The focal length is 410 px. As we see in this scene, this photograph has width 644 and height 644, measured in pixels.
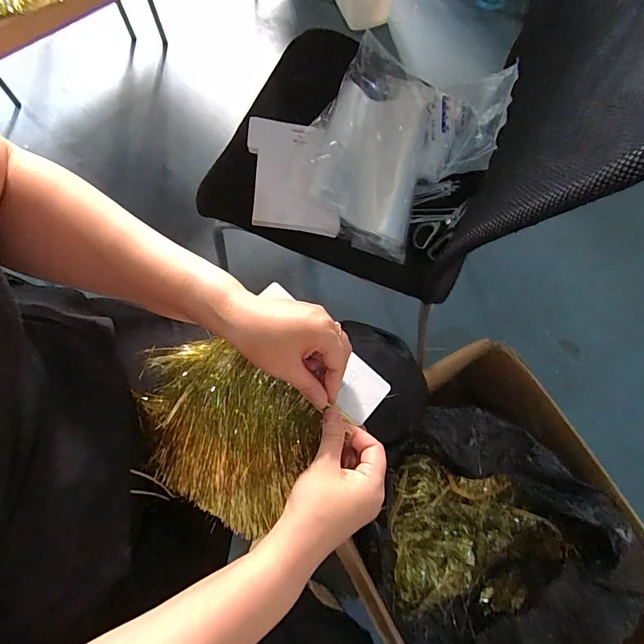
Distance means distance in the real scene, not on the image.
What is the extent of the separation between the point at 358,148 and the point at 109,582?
63.2 cm

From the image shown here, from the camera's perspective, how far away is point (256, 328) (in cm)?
32.7

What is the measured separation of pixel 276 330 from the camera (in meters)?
0.328

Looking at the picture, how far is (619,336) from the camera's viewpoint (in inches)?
41.09

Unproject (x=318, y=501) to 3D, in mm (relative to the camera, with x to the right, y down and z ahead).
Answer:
(-3, 138, 316)

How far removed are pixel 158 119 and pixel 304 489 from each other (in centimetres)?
139.2

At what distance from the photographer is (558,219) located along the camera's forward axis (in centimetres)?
108.4

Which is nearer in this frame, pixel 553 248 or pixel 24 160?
pixel 24 160

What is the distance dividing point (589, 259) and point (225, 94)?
1.372m

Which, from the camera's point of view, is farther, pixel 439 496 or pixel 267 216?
pixel 439 496

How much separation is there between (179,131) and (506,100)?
41.80 inches

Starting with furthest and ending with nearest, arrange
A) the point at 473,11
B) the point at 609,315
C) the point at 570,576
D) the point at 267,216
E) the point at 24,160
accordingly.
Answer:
the point at 473,11 > the point at 609,315 > the point at 570,576 > the point at 267,216 > the point at 24,160

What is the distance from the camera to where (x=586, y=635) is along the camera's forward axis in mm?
655

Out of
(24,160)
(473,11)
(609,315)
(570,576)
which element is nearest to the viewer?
(24,160)

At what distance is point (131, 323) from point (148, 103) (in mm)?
1208

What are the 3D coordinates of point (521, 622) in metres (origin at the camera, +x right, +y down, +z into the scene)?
(0.341, 0.512, 0.700)

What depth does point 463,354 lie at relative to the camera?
0.814 metres

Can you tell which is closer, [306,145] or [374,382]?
[374,382]

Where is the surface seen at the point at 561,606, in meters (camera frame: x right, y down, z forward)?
(0.400, 0.475, 0.685)

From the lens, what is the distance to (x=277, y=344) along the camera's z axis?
33.0 centimetres

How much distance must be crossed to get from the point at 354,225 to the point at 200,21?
4.209 ft

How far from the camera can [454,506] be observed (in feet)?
2.622

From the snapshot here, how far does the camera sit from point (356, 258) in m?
0.648
